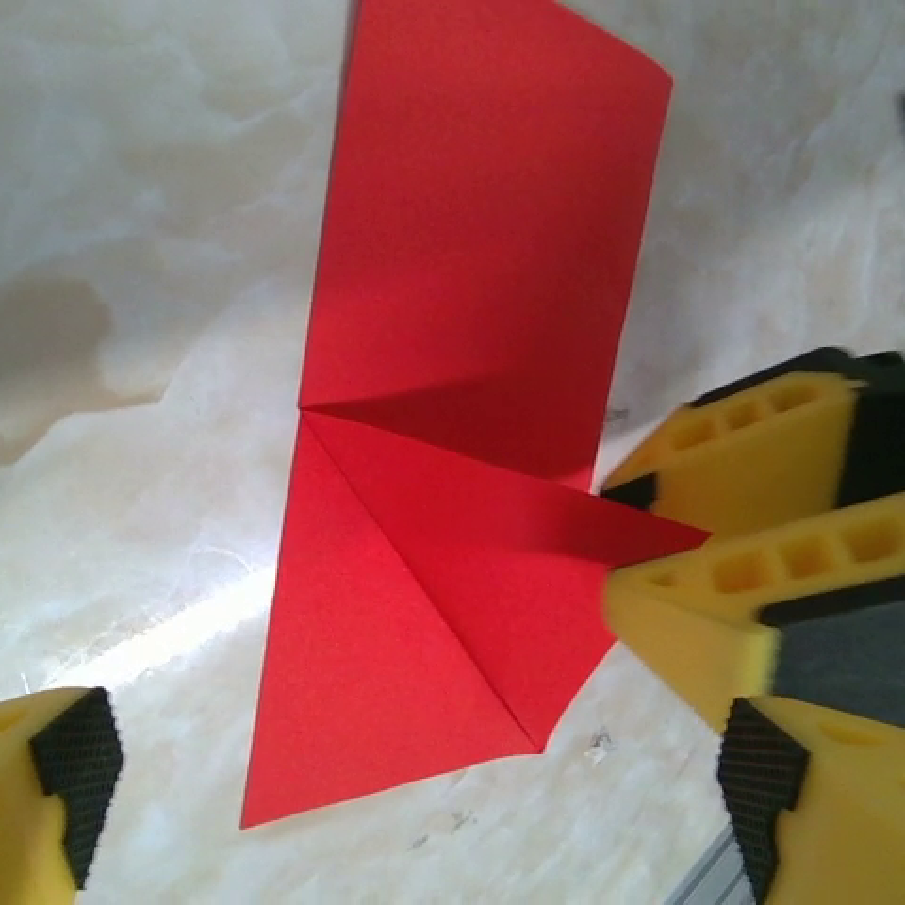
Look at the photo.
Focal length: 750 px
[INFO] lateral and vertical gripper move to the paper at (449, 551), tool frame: right: 0.7 cm; down: 2.7 cm
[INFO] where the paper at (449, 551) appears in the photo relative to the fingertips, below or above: above
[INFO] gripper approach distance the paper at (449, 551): 8.2 cm
